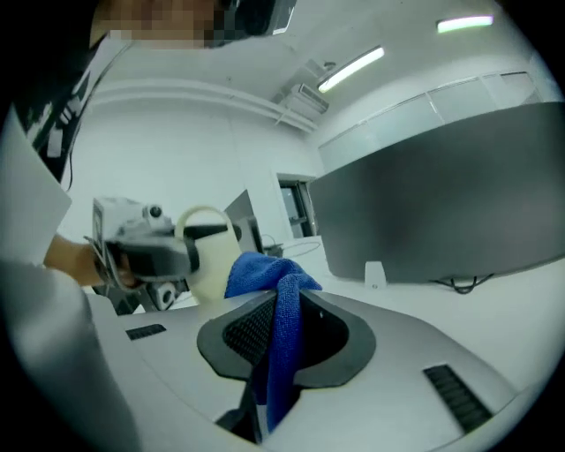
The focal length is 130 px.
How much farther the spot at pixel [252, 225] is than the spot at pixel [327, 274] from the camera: 0.2 meters.
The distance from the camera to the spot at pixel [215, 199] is 1.4 meters.
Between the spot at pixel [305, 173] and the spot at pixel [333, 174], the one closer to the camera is the spot at pixel [333, 174].
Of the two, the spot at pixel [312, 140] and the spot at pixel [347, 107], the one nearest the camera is the spot at pixel [347, 107].
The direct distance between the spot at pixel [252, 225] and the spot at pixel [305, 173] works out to 2.3 meters.
